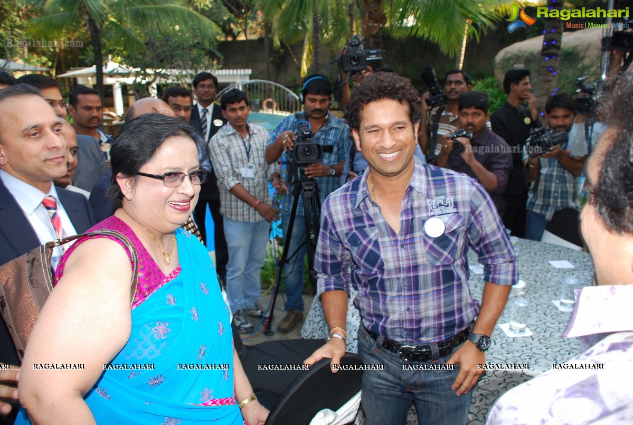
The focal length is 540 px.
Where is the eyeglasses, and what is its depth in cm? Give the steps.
Location: (178, 177)
Edge pixels: (137, 175), (206, 177)
Size in the image = √((206 − 137)² + (177 − 175)²) = 69 px
Real size ≈ 14.8 cm
Distance = focal length × real size ÷ size in the image = 540 × 14.8 ÷ 69 = 115.8 cm
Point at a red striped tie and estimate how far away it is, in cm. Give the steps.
Location: (54, 215)
Edge pixels: (47, 196), (63, 238)
Size in the image = √((63 − 47)² + (238 − 196)²) = 45 px
Real size ≈ 11.9 cm
Distance = focal length × real size ÷ size in the image = 540 × 11.9 ÷ 45 = 142.8 cm
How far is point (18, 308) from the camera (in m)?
1.137
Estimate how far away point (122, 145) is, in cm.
116.8
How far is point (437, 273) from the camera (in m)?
1.341
